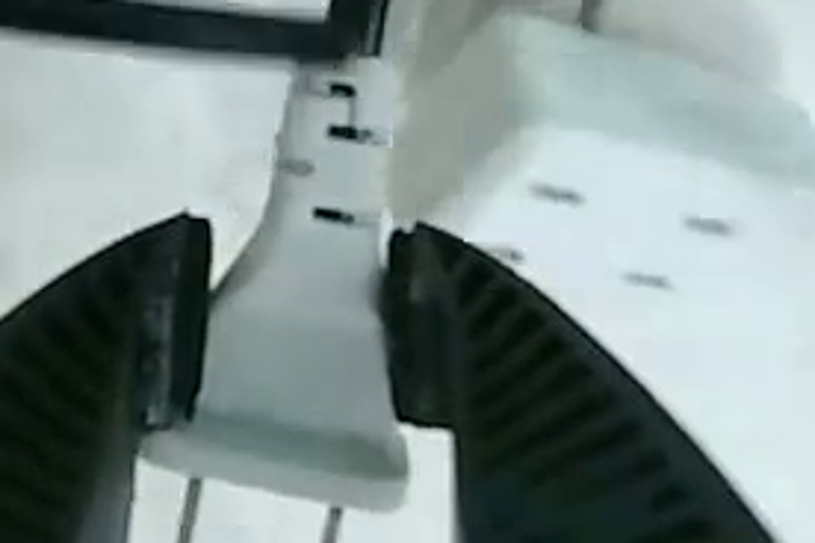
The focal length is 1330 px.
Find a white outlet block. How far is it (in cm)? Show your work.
Position in the image: (574, 151)
Edge pixels: (587, 274), (656, 55)
Size in the image = √((656 - 587)² + (274 - 55)²) = 230 px
Physical size ≈ 2.7 cm
Depth = focal length × physical size / size in the image = 1330 × 2.7 / 230 = 15.6 cm
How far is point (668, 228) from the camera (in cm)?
15.5
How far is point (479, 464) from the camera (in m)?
0.100
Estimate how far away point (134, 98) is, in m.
0.178
